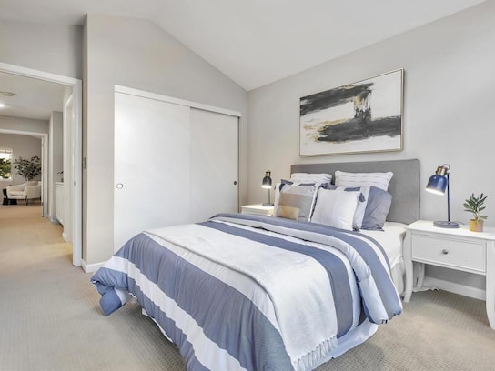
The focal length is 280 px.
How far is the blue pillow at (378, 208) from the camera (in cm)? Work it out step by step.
Opposite edges: (381, 189), (373, 230)
True size: about 36.8 cm
Size in pixels = sqrt((381 - 373)^2 + (230 - 189)^2) = 42 px
Depth = focal length * true size / size in pixels = 280 * 36.8 / 42 = 245.3 cm
